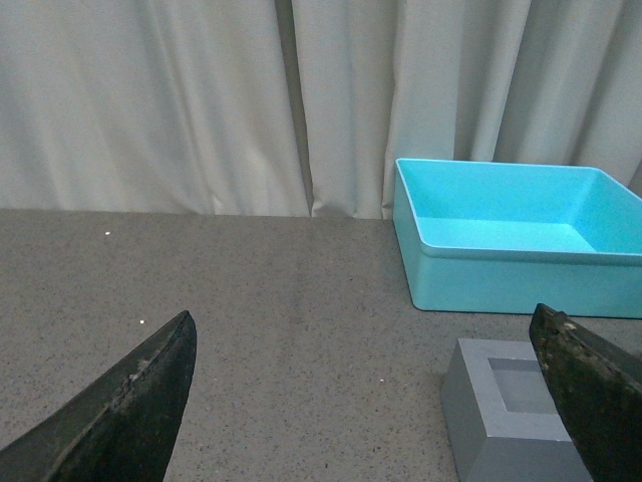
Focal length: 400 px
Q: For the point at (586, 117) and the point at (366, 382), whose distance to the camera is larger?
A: point at (586, 117)
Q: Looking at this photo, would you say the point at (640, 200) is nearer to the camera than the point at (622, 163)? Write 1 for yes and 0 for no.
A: 1
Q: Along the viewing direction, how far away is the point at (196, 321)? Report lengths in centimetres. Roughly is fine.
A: 46
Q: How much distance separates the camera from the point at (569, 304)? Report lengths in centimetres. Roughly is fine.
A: 47
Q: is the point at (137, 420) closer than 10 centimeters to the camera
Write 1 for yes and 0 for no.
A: 1
